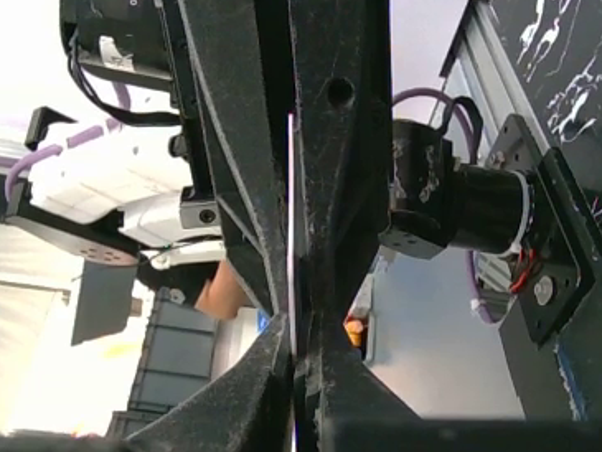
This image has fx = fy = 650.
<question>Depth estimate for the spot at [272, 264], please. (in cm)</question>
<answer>17.5</answer>
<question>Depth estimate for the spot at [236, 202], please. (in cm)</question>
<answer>21.5</answer>
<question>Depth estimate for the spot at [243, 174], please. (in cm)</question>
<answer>18.3</answer>
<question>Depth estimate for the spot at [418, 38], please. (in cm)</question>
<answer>71.6</answer>
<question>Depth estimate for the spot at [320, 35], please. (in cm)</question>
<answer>18.6</answer>
